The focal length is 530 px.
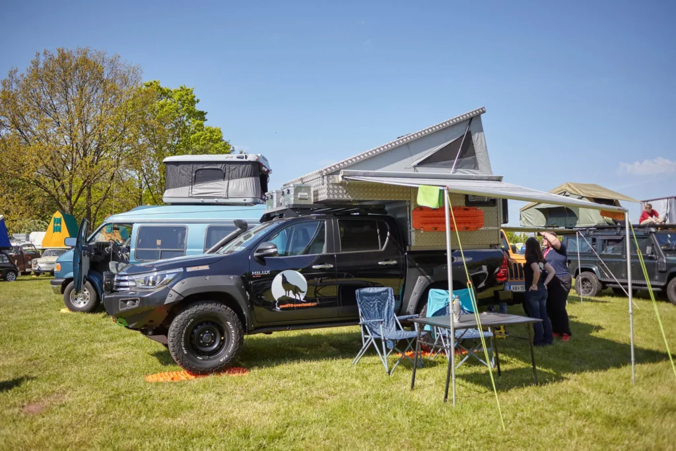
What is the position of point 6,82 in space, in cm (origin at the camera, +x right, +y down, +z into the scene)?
(-1398, -605, 2231)

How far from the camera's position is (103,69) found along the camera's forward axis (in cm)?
2297

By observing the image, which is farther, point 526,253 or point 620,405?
point 526,253

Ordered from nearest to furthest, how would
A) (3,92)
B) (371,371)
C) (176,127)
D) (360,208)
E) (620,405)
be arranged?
(620,405) < (371,371) < (360,208) < (3,92) < (176,127)

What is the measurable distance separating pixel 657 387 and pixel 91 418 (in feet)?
17.6

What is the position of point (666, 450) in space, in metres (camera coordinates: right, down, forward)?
(2.40, 1.64, 3.86)

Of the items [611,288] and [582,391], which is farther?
[611,288]

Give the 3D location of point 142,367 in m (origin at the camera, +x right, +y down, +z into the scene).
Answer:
(-2.40, 1.74, 6.48)

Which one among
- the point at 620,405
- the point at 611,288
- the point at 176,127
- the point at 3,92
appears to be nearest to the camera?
the point at 620,405

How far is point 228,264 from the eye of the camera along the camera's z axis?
6.34 m

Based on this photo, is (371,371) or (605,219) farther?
(605,219)

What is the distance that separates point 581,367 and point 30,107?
23.5 m

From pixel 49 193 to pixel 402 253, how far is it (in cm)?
2092

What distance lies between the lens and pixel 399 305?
23.0 feet

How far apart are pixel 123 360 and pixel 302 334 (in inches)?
110

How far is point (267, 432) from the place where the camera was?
14.1 ft

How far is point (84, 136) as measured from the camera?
22562mm

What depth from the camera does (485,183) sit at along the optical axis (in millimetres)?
6965

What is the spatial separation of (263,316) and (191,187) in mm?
6887

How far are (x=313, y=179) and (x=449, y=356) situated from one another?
3.07m

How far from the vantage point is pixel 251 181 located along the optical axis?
1255cm

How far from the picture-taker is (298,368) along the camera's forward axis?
6.28 m

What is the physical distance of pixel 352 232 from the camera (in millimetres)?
6992
